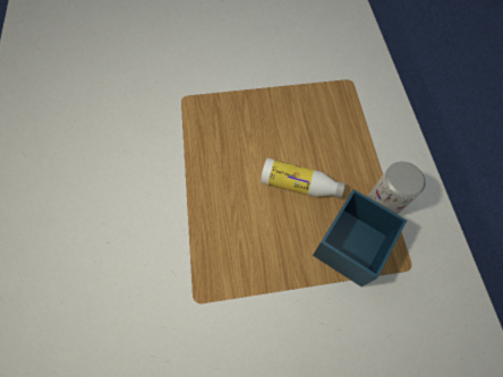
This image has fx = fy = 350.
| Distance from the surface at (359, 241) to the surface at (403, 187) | 5.5 inches |
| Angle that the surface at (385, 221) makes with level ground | 90° |
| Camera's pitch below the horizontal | 67° |
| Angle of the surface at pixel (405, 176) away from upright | 90° |
